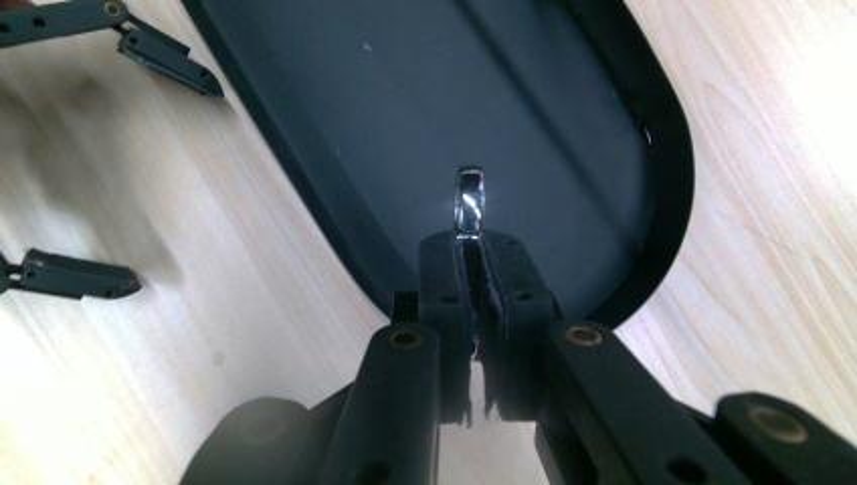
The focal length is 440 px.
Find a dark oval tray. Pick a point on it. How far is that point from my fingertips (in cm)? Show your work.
Where the fingertips would meet: at (462, 267), depth ≈ 11.2 cm
Dark oval tray: at (397, 89), depth ≈ 20.6 cm
Forward = object depth − fingertip depth = 20.6 − 11.2 = 9.4 cm
Right of the fingertips ≈ -2.3 cm
Down from the fingertips ≈ -7.8 cm
Straight-line distance = √(forward² + right² + down²) = √(9.4² + (-2.3)² + (-7.8)²) = 12.4 cm
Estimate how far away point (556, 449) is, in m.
0.071
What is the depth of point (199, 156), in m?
0.209
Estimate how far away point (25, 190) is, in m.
0.209
